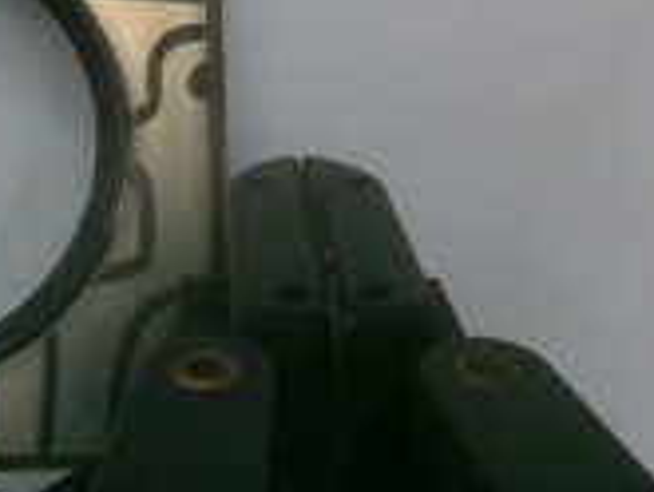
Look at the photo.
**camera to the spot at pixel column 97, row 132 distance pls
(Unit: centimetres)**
Looks like 9.1 centimetres.

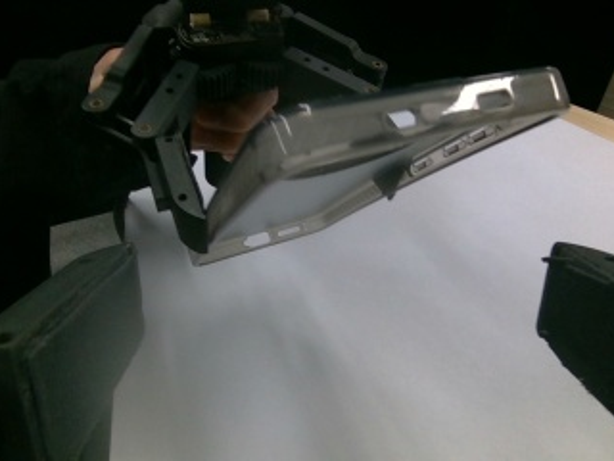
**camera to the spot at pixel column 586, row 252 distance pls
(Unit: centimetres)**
Looks like 8.5 centimetres.

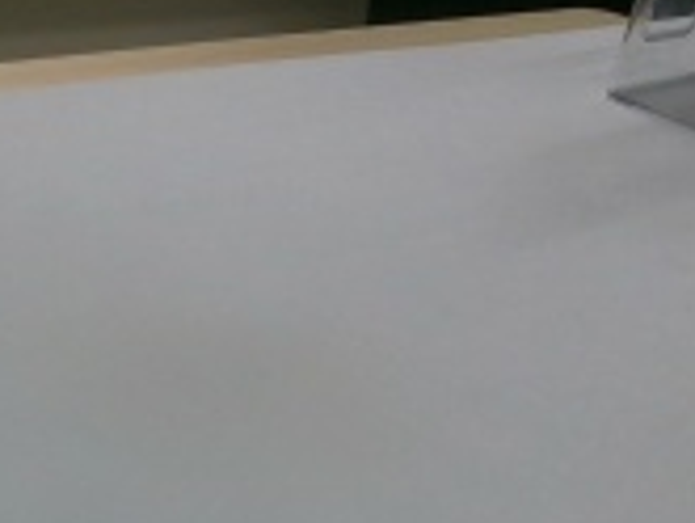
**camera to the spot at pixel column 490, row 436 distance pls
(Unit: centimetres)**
Looks like 25.1 centimetres.

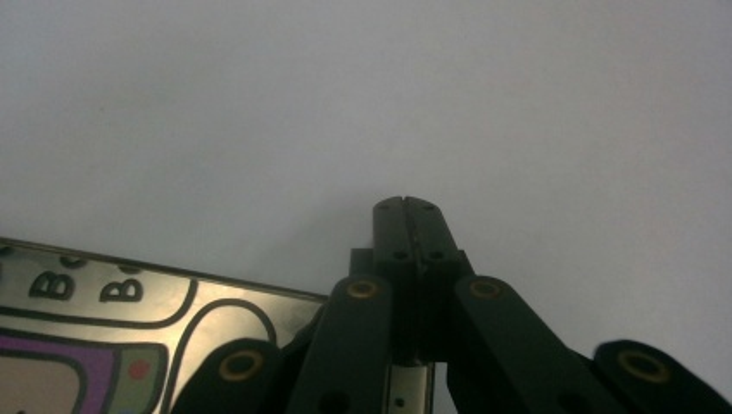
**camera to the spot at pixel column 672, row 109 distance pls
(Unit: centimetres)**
Looks like 16.1 centimetres.

